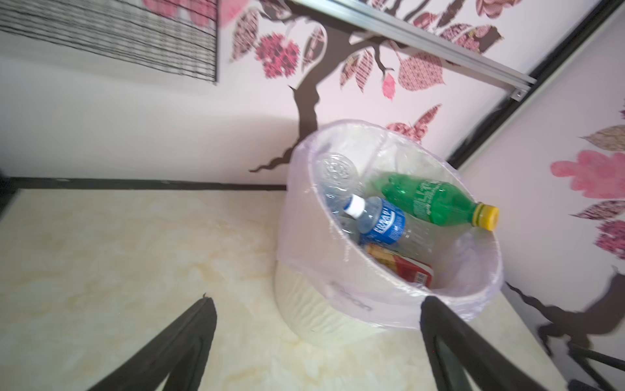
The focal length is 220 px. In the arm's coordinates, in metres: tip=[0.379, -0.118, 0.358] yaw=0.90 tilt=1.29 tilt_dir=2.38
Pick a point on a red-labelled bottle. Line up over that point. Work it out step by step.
Red-labelled bottle: at (406, 269)
Where the gripper would land: below the picture
Error right in the picture ≈ 0.168 m
Error up in the picture ≈ 0.104 m
Picture right, in the arm's axes = (cos(yaw), sin(yaw)) = (cos(0.90), sin(0.90)) = (0.622, 0.783)
Picture up, in the arm's axes = (-sin(yaw), cos(yaw)) = (-0.783, 0.622)
Move = error right · picture right + error up · picture up = 0.168 · (0.622, 0.783) + 0.104 · (-0.783, 0.622) = (0.023, 0.196) m
Goal = tip + move = (0.379, -0.118) + (0.023, 0.196) = (0.402, 0.078) m
Length of the move = √(0.023² + 0.196²) = 0.197 m
Lined up before moving (within 0.02 m)? 0.197 ≥ 0.02, so no
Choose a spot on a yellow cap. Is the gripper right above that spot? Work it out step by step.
Yellow cap: at (488, 218)
Where the gripper would land: below the picture
Error right in the picture ≈ 0.231 m
Error up in the picture ≈ 0.130 m
Picture right, in the arm's axes = (cos(yaw), sin(yaw)) = (cos(0.90), sin(0.90)) = (0.622, 0.783)
Picture up, in the arm's axes = (-sin(yaw), cos(yaw)) = (-0.783, 0.622)
Move = error right · picture right + error up · picture up = 0.231 · (0.622, 0.783) + 0.130 · (-0.783, 0.622) = (0.042, 0.262) m
Goal = tip + move = (0.379, -0.118) + (0.042, 0.262) = (0.421, 0.144) m
Length of the move = √(0.042² + 0.262²) = 0.265 m
Lined up (within 0.02 m)? 0.265 ≥ 0.02, so no
